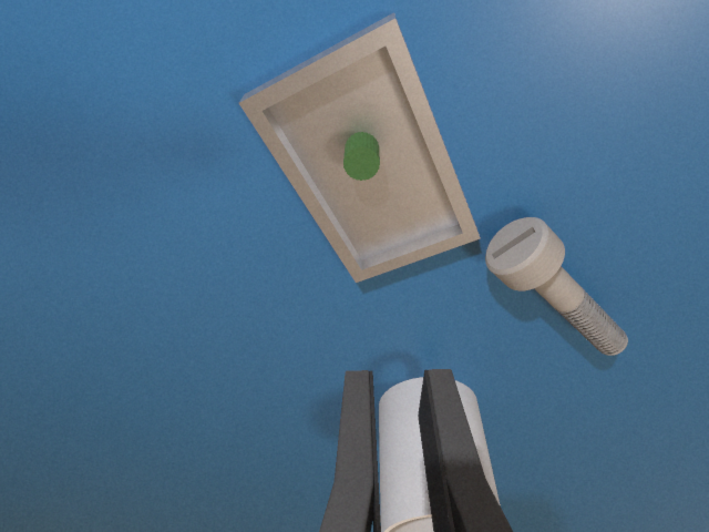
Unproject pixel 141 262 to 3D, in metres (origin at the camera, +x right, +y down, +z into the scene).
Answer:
(-0.136, -0.002, 0.278)

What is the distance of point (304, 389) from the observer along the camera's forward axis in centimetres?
35.9

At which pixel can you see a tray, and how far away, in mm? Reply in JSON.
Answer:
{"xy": [381, 109], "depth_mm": 209}

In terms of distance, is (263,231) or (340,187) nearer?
(340,187)

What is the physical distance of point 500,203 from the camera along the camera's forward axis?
0.244 metres

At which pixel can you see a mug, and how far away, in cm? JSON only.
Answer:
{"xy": [408, 457], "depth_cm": 30.1}

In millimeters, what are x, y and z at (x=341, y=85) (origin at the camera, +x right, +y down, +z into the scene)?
(-6, -84, 203)

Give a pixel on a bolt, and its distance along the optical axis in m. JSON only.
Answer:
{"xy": [534, 263], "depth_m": 0.222}

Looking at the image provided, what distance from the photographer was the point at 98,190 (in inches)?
9.65

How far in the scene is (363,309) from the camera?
0.299m

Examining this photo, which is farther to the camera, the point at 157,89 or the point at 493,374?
the point at 493,374

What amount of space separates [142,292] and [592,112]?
286 millimetres

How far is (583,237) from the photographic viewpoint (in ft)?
0.842

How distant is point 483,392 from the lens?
0.356 m

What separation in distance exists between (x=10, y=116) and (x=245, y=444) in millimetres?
325

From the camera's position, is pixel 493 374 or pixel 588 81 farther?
pixel 493 374

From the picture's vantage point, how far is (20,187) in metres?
0.245

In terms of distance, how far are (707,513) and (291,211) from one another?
0.580 metres

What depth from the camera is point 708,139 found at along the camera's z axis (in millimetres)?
217

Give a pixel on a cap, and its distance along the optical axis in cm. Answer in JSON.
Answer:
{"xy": [361, 156], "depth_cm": 20.6}

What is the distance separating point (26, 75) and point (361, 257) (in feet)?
0.626
